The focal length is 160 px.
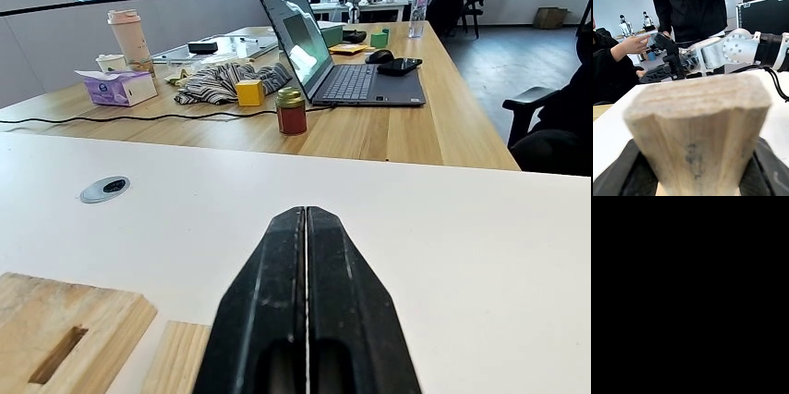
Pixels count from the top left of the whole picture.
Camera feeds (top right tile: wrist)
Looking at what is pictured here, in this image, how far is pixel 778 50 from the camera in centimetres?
29.7

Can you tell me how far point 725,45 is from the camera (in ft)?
1.085

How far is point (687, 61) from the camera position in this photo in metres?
0.364

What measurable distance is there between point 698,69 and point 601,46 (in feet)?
2.982

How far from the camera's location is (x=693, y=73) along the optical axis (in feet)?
1.263

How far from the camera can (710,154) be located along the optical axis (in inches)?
2.30

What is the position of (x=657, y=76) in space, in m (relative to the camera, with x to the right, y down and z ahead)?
(-0.081, -0.051, 0.386)

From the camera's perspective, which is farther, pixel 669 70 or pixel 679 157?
pixel 669 70

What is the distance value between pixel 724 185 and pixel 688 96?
0.048m

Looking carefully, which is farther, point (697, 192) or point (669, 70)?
point (669, 70)

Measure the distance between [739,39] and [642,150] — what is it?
1.017 feet

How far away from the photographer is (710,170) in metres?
0.065

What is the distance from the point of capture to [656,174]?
0.231ft

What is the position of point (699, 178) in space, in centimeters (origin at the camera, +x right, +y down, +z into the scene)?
(0.4, 3.7, 6.8)

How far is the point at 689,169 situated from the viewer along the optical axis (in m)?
0.064

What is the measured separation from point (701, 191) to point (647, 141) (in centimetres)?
3.9

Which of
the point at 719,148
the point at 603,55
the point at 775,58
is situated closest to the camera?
the point at 719,148
